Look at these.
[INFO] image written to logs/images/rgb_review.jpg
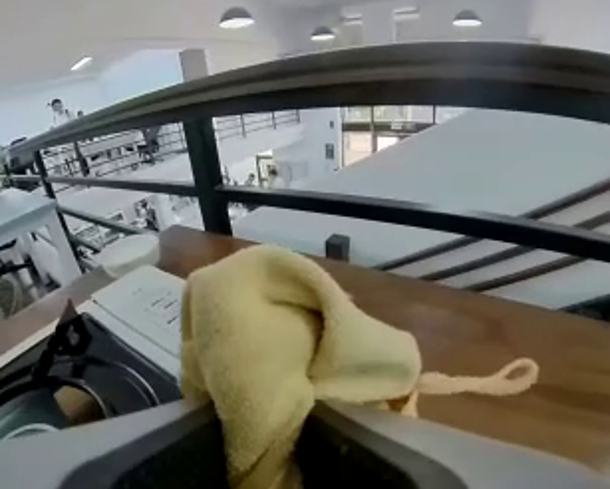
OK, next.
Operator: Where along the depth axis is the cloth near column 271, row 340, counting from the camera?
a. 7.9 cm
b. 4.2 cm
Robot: a
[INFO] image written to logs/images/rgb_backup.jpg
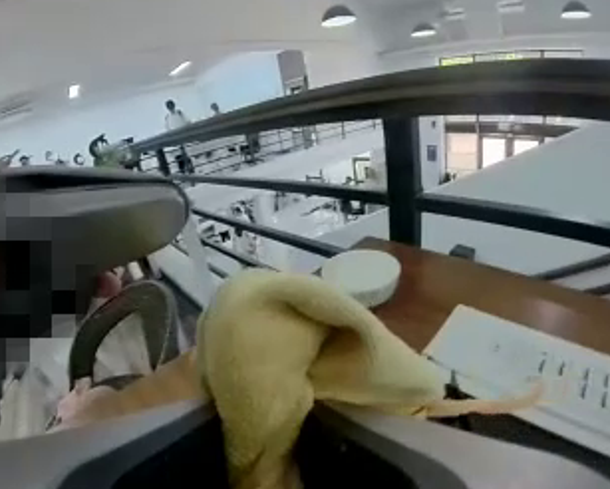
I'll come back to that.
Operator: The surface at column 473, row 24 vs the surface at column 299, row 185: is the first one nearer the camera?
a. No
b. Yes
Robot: a
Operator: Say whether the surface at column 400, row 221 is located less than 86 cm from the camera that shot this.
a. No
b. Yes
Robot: b
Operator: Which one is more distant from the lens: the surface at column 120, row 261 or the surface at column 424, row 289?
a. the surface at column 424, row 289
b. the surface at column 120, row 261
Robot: a
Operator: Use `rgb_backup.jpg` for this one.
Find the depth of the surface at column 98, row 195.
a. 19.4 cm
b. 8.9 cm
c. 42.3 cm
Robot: b
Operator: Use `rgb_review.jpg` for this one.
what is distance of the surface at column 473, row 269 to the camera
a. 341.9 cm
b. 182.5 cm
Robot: b
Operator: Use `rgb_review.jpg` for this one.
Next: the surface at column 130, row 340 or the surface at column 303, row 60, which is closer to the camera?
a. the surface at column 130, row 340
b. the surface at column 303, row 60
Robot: a
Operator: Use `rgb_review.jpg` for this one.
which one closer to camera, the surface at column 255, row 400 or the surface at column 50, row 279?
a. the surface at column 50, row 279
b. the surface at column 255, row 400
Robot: b
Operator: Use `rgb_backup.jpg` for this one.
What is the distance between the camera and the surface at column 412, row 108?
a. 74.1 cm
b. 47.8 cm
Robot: b
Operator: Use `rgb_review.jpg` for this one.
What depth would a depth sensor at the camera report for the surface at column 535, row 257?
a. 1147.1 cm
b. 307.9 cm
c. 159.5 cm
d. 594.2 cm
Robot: c
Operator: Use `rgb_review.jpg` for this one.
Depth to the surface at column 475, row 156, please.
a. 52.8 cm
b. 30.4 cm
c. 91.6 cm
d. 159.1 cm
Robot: d
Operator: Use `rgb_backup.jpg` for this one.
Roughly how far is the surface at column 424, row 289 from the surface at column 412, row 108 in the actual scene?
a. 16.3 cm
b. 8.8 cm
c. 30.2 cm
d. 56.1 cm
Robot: c
